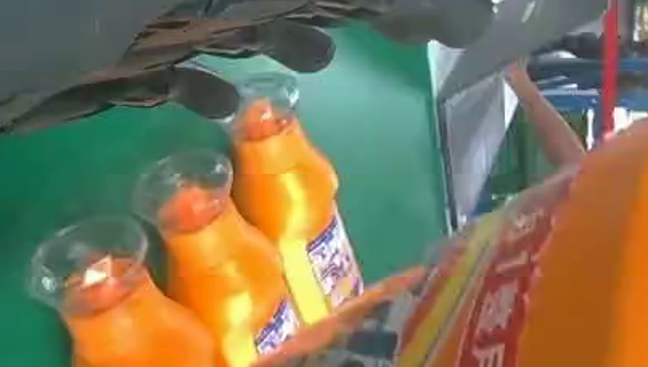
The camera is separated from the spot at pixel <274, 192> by 0.500 meters.
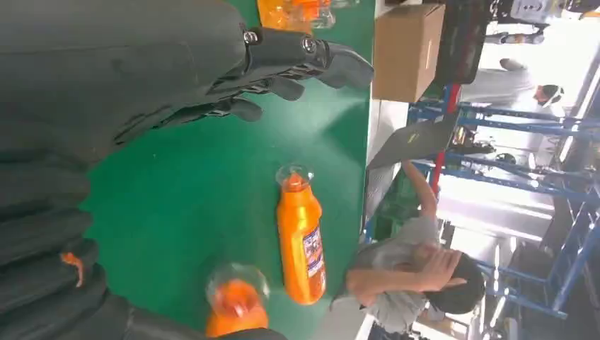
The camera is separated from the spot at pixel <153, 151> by 0.307 meters.
